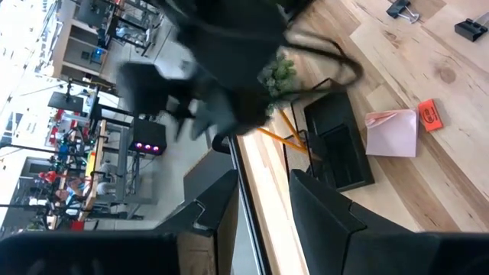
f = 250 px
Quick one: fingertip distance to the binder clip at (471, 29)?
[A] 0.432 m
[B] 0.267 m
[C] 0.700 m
A
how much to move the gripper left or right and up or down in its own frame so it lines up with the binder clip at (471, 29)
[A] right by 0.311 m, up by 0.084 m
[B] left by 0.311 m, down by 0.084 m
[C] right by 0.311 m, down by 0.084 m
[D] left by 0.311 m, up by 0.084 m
A
